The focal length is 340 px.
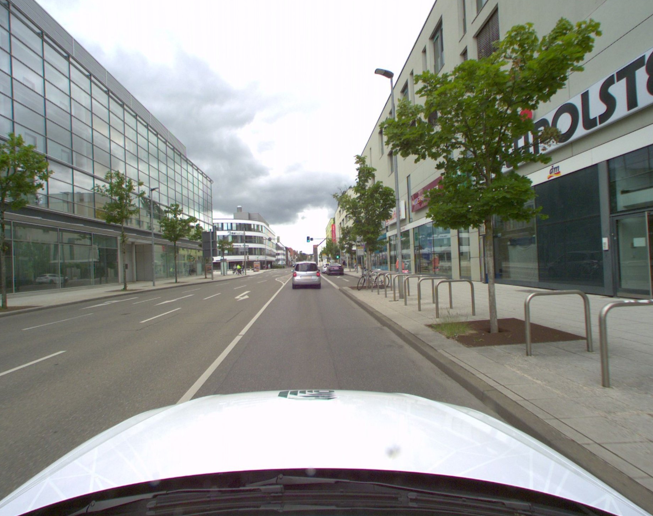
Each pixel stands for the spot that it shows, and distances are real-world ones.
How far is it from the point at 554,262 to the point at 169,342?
12289 millimetres

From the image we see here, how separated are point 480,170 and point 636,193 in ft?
20.0

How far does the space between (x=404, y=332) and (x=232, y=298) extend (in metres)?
9.99

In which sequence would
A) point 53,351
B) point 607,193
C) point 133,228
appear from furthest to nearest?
point 133,228
point 607,193
point 53,351

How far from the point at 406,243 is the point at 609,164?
2336 centimetres

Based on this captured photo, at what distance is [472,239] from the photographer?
1776 centimetres

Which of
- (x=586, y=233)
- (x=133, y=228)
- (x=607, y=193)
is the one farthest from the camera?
(x=133, y=228)

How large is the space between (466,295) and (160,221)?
28.0 m

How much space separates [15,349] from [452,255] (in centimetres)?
1925

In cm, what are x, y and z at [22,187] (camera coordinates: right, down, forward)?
(-1280, -291, 1349)

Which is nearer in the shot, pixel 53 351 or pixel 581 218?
pixel 53 351

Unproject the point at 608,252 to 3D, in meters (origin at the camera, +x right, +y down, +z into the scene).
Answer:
(7.65, -0.15, 10.03)

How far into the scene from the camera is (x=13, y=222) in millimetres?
18185

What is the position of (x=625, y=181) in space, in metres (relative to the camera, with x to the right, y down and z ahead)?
(8.12, -2.08, 10.09)

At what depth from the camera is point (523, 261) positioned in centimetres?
1484

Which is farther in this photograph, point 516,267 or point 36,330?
point 516,267

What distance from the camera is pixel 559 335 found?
5.95 metres

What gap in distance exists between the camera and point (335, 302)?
509 inches

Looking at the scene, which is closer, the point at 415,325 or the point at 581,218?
the point at 415,325

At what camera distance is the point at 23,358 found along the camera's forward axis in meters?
5.85

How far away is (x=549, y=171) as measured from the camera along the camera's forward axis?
1220 centimetres

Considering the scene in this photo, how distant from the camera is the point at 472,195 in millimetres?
6846

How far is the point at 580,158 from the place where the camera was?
35.7ft
